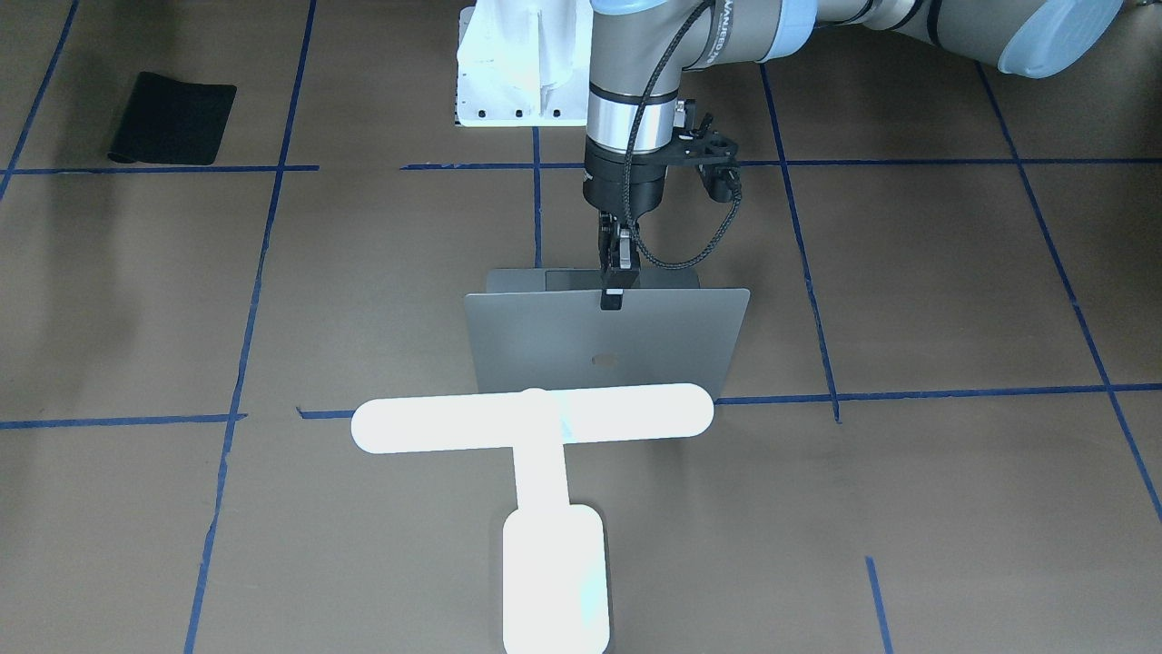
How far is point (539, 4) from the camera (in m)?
0.90
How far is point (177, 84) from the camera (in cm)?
102.6
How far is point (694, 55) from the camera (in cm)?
49.6
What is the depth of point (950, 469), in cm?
82.4
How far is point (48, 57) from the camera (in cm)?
103.6
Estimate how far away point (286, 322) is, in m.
0.87
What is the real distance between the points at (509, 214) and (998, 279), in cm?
75.0
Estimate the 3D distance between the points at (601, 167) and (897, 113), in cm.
78.7
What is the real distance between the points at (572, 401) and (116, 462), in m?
0.66
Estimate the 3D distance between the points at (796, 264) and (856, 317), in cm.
11.6
